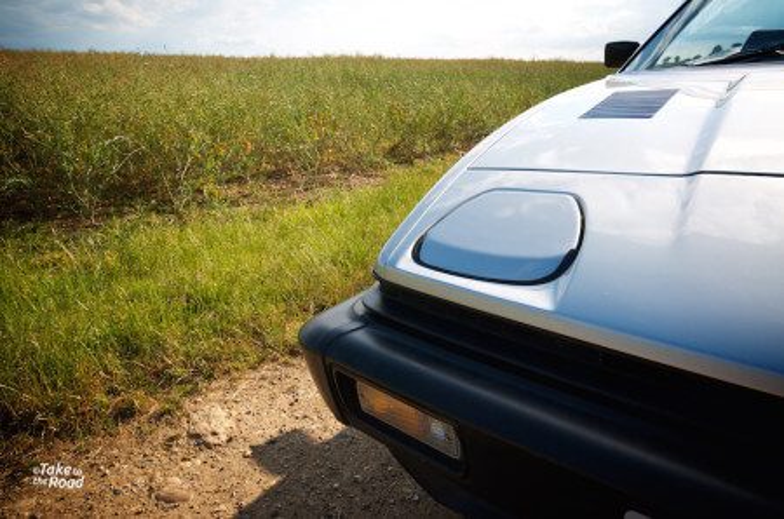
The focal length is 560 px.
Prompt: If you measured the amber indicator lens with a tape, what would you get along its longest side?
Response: Roughly 18 cm.

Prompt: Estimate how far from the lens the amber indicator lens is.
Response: Somewhere near 87 cm.

